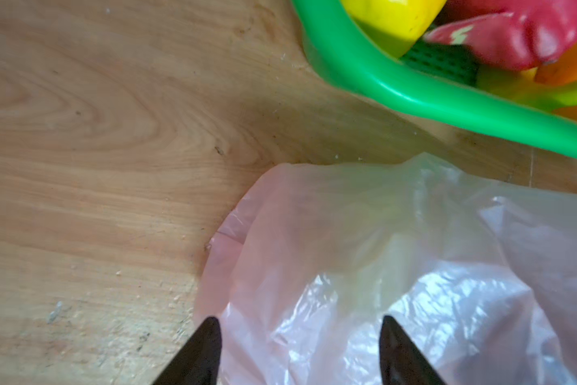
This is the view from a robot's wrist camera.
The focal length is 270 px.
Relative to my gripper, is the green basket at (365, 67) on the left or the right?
Right
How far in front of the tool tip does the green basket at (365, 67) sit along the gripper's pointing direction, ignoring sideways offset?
About 1.6 inches
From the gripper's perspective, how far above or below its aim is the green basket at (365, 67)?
Up 3.0 inches
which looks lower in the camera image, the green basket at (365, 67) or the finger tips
The finger tips
